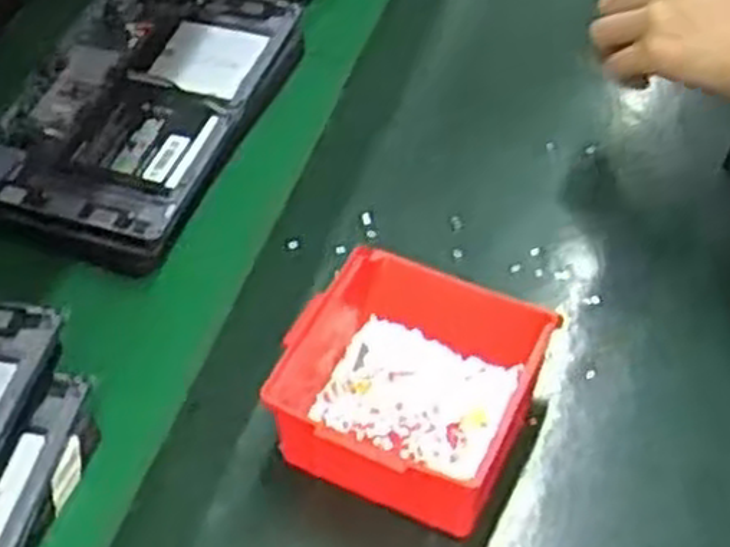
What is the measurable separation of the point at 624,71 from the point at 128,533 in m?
0.42

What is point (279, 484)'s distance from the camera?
59.8 centimetres

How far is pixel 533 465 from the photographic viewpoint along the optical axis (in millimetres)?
590

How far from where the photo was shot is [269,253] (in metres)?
0.69

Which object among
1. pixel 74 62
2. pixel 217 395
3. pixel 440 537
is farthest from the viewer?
pixel 74 62

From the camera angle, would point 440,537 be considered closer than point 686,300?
Yes

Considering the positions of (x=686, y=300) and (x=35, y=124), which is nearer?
(x=686, y=300)

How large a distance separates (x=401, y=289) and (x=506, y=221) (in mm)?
123

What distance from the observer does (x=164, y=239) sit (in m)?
0.69

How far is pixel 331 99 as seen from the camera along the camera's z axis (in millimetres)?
801

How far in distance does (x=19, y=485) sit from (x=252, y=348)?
152mm

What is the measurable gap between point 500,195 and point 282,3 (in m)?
0.26

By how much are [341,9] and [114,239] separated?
320 mm

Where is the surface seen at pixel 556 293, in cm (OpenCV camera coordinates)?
(11.7, 1.2, 66.8)

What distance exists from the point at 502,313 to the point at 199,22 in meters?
0.40

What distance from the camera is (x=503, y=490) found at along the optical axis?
574mm

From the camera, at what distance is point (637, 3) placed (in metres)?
0.69

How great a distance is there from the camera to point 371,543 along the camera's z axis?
0.57 metres

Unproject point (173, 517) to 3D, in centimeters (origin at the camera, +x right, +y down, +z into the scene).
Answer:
(-10.2, 13.0, 57.6)

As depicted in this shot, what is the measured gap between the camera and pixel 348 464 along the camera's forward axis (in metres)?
0.54

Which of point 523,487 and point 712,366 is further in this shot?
point 712,366

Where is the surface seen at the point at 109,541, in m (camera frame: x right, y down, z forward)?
(-0.134, 0.141, 0.568)

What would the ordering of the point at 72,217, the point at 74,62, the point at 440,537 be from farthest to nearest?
1. the point at 74,62
2. the point at 72,217
3. the point at 440,537
